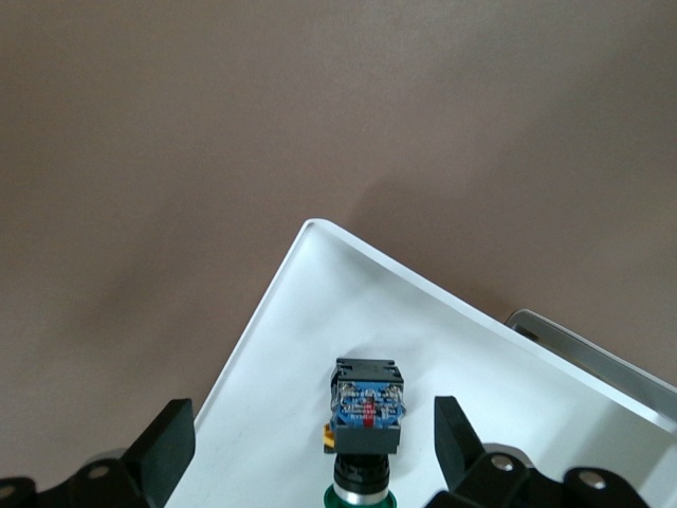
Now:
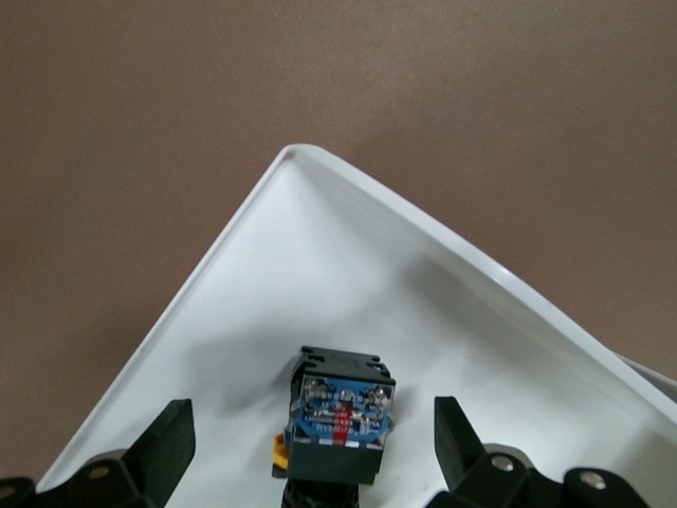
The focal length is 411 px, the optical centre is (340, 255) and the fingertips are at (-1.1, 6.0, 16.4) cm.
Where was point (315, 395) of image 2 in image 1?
[347, 394]
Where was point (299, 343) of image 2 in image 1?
[334, 355]
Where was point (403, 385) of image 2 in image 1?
[415, 379]
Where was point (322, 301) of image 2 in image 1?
[347, 325]
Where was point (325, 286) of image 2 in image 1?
[348, 313]
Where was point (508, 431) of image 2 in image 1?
[501, 407]
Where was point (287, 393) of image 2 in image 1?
[328, 393]
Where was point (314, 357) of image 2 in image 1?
[345, 366]
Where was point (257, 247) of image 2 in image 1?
[297, 294]
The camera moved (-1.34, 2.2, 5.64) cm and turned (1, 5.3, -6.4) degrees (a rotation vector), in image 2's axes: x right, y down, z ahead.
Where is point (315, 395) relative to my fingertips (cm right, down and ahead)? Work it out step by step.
Match in image 1: (347, 394)
Lens distortion: small
Corrected for the turn = (347, 394) rotated by (-1, -5.3, 6.4) degrees = (293, 400)
Shift in x = 293 - 315 = -22 px
Pixels from centre = 293 - 340 = -47 px
Depth = (focal length · move right - pixels from centre · move ahead) / shift = (411 · (-1.34) - (-47) · 5.64) / (-22) = (-550.74 - (-265.08)) / (-22) = -285.66 / (-22) = 13.0 cm
Right of the camera = (x - centre x) · depth / focal length = (315 - 340) · 13.0 / 411 = -0.8 cm
Down from the camera = (y - centre y) · depth / focal length = (395 - 255) · 13.0 / 411 = 4.4 cm
Offset = (right, down, depth) - fingertips = (-0.8, 4.4, 13.0) - (-1.1, 6.0, 16.4) = (0.3, -1.6, -3.4) cm
Would the fingertips close on that exact spot? no
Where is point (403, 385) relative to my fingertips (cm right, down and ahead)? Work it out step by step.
Match in image 1: (415, 379)
Lens distortion: small
Corrected for the turn = (415, 379) rotated by (-1, -5.3, 6.4) degrees = (362, 391)
Shift in x = 362 - 403 = -41 px
Pixels from centre = 362 - 340 = 22 px
Depth = (focal length · move right - pixels from centre · move ahead) / shift = (411 · (-1.34) - 22 · 5.64) / (-41) = (-550.74 - 124.08) / (-41) = -674.82 / (-41) = 16.5 cm
Right of the camera = (x - centre x) · depth / focal length = (403 - 340) · 16.5 / 411 = 2.5 cm
Down from the camera = (y - centre y) · depth / focal length = (385 - 255) · 16.5 / 411 = 5.2 cm
Offset = (right, down, depth) - fingertips = (2.5, 5.2, 16.5) - (-1.1, 6.0, 16.4) = (3.6, -0.8, 0.1) cm
Would the fingertips close on that exact spot? maybe
